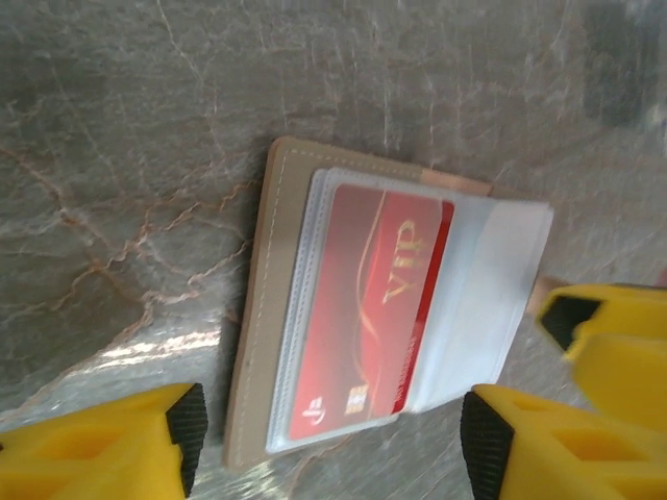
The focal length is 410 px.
Looking at this picture, how long is the red VIP card @ (x=386, y=240)?
a. 8.5 cm
b. 13.5 cm
c. 21.4 cm
Answer: a. 8.5 cm
